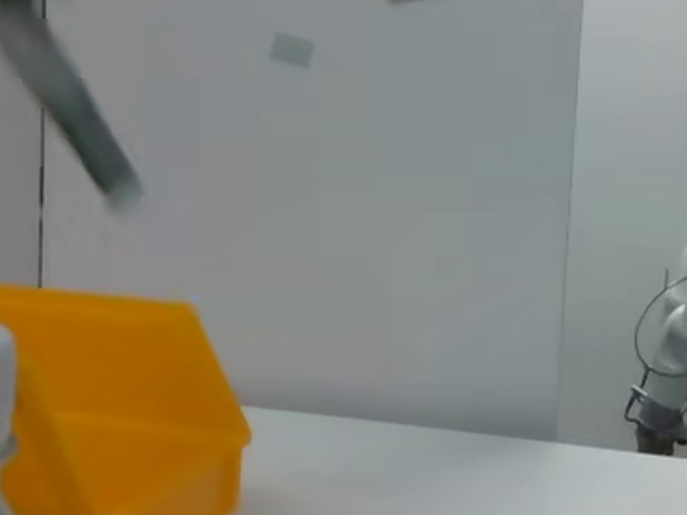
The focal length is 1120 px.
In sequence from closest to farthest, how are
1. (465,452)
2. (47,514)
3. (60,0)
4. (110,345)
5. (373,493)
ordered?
1. (47,514)
2. (110,345)
3. (373,493)
4. (465,452)
5. (60,0)

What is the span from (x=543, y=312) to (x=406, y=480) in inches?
7.18

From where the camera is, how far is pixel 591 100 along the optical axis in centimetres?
247.7

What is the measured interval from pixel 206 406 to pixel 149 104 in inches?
13.95

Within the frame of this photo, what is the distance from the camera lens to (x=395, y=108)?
0.790m

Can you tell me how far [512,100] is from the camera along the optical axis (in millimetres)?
774

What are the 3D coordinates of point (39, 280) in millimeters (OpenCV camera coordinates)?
(-232, 18, 856)

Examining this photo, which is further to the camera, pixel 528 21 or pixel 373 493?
pixel 528 21

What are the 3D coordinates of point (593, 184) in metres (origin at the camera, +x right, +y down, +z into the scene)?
(0.547, -0.161, 2.497)

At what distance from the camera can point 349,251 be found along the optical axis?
2.648 feet

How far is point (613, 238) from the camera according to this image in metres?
2.502

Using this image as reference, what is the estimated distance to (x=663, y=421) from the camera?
1891mm

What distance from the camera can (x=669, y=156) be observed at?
2.458 m

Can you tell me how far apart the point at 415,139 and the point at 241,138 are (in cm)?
12.7

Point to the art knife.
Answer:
[43, 60]

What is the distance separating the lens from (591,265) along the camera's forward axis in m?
2.518

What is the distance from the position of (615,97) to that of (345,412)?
1808mm

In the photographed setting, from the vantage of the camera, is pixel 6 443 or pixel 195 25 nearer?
pixel 6 443
